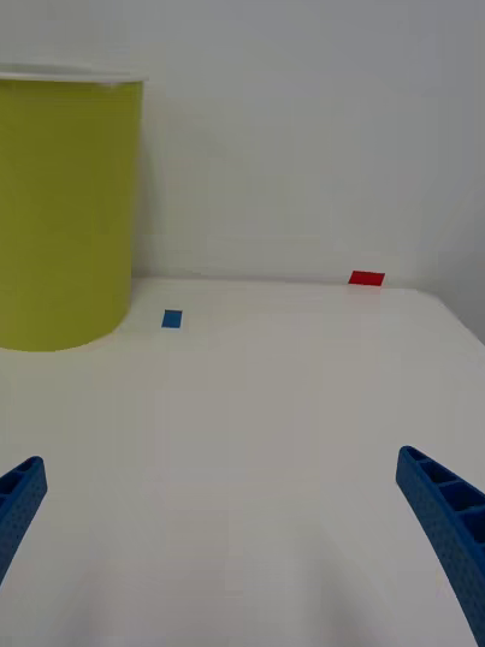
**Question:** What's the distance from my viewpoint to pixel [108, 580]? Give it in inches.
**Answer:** 9.7 inches from the camera.

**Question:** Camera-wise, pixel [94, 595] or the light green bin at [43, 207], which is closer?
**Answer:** Pixel [94, 595], I think.

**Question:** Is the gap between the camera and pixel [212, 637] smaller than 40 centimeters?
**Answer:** Yes

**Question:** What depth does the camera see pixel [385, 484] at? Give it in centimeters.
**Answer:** Somewhere near 32.8 centimeters.

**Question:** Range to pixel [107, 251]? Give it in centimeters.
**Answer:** 41.7 centimeters.

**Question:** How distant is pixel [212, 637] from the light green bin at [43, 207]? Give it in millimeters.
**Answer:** Approximately 309 millimeters.

